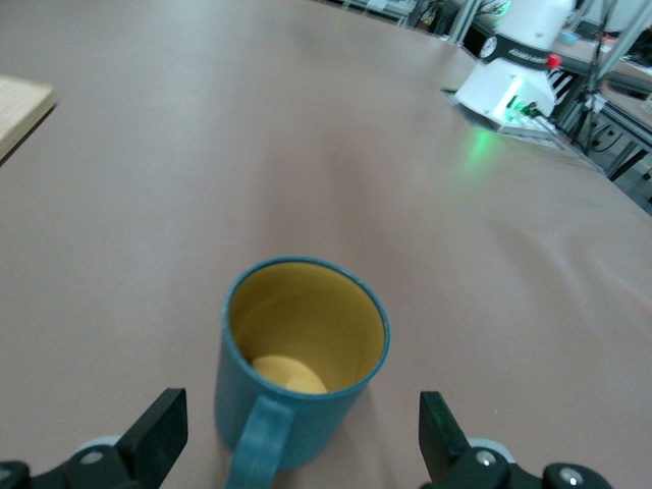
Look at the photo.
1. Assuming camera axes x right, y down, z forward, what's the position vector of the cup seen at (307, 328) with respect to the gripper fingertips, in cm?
(-0.3, -1.2, 8.4)
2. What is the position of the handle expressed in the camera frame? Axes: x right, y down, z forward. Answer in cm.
(-2.6, 7.6, 15.7)
